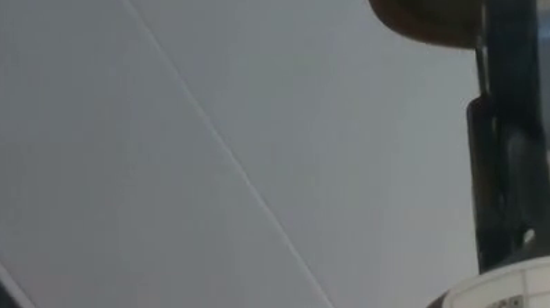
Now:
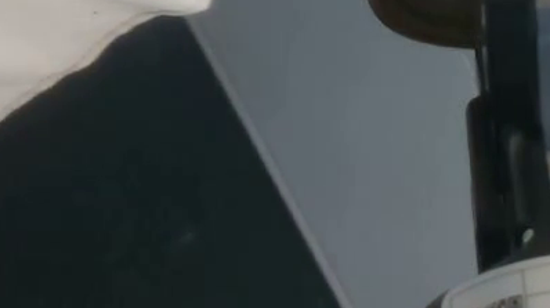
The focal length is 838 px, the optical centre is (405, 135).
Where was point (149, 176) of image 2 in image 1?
out of view
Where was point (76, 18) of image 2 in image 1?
out of view
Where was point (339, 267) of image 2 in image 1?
[28, 275]
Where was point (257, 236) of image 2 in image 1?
out of view
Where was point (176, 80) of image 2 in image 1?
out of view
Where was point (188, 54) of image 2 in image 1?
out of view
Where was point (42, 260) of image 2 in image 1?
out of view
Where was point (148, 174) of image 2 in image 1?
out of view
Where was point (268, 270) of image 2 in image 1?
out of view
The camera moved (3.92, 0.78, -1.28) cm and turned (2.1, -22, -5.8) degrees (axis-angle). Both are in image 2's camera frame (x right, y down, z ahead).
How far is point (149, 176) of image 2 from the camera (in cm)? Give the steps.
Same point in image 1: out of view, so can't triangulate
Depth by eye ≈ 132.2 cm
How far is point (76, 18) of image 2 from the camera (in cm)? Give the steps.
Same point in image 1: out of view, so can't triangulate
Depth by eye ≈ 62.0 cm
